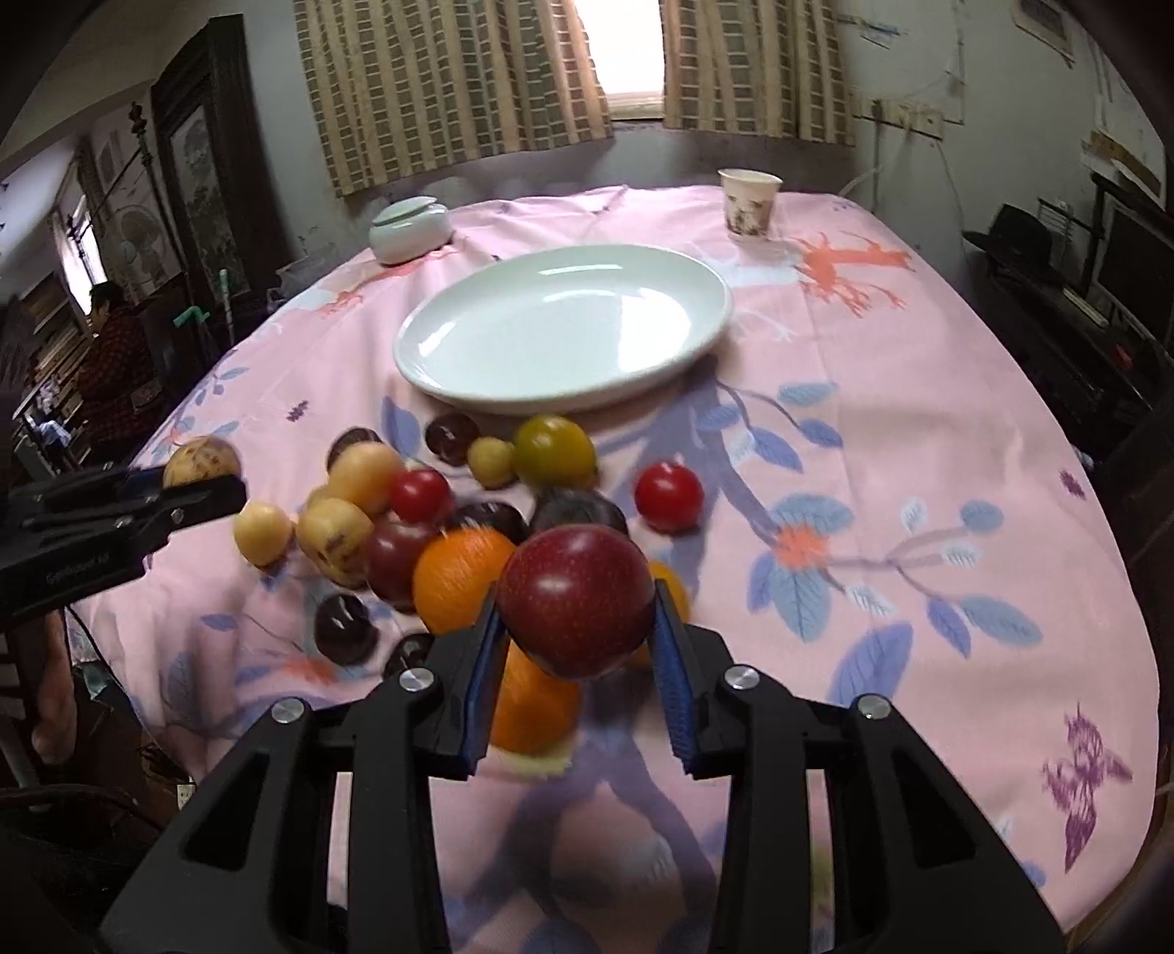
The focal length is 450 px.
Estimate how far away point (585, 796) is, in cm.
11.1
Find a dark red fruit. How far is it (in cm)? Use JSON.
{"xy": [577, 591], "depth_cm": 9.4}
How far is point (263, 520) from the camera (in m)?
0.214
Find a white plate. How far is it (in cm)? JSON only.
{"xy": [585, 326], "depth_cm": 34.1}
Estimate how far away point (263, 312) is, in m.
1.346
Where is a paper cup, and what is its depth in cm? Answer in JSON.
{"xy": [748, 190], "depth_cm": 40.7}
